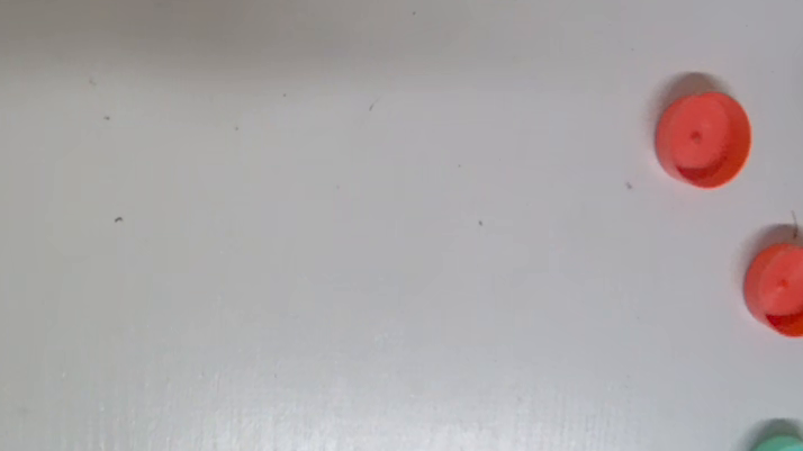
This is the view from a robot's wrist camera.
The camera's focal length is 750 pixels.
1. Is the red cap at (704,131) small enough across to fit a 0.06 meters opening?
Yes.
